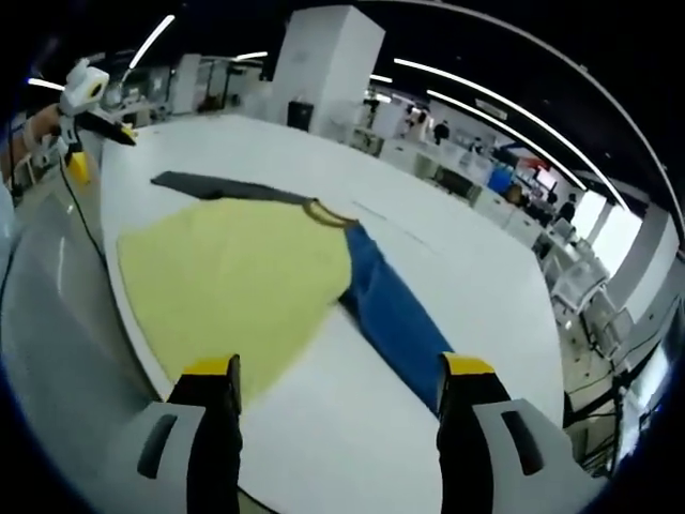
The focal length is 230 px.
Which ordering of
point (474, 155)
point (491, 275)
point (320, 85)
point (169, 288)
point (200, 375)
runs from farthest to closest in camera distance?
point (320, 85) → point (474, 155) → point (491, 275) → point (169, 288) → point (200, 375)

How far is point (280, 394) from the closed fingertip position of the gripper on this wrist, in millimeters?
133

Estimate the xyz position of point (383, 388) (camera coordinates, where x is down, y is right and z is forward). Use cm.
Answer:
(15.4, 5.3, 23.2)

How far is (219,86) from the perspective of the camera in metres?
4.972

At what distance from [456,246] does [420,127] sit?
425.8 cm

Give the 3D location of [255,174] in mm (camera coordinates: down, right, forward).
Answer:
(-243, -243, 601)

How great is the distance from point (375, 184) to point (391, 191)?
0.199 feet

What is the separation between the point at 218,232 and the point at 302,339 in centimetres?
24.6

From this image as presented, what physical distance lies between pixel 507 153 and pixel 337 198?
5980 mm

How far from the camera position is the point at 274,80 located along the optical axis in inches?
100.29

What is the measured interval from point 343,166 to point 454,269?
1.933 feet

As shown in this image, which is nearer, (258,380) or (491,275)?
(258,380)

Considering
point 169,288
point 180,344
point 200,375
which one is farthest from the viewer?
point 169,288

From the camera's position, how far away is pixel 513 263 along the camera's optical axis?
0.616 meters

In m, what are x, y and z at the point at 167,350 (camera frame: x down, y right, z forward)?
(0.107, -0.195, 0.188)

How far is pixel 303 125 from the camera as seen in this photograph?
2.503 metres

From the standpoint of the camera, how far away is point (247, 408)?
6.94 inches

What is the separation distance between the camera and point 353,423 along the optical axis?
191 mm

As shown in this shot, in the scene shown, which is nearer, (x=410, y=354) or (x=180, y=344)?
(x=180, y=344)

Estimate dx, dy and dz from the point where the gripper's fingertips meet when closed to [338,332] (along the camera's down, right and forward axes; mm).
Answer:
(41, -11, 153)

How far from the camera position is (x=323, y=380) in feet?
0.738

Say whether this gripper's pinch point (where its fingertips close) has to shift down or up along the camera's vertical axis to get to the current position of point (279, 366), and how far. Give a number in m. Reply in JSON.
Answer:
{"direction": "down", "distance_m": 0.065}

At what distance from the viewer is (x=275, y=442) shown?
0.157m

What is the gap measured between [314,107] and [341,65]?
2.427 feet

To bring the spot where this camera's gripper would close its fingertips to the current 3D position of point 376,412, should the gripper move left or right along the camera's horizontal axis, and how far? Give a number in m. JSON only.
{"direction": "right", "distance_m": 0.030}

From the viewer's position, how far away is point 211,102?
5.143m

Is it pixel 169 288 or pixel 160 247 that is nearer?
pixel 169 288
